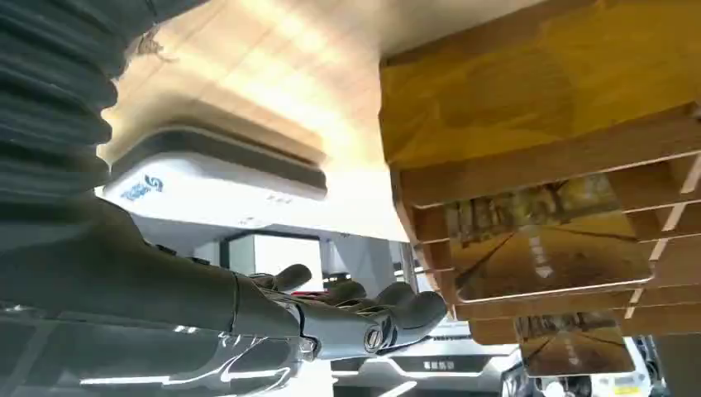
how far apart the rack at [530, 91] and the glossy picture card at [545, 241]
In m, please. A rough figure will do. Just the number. 0.06
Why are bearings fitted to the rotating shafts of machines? Bearings support the shaft and reduce friction as it rotates.
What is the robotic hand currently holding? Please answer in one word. Nothing
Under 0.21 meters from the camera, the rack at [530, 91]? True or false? True
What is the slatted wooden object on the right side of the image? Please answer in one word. Rack
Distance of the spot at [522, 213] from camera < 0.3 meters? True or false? True
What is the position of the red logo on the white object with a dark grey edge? The logo is blue, not red.
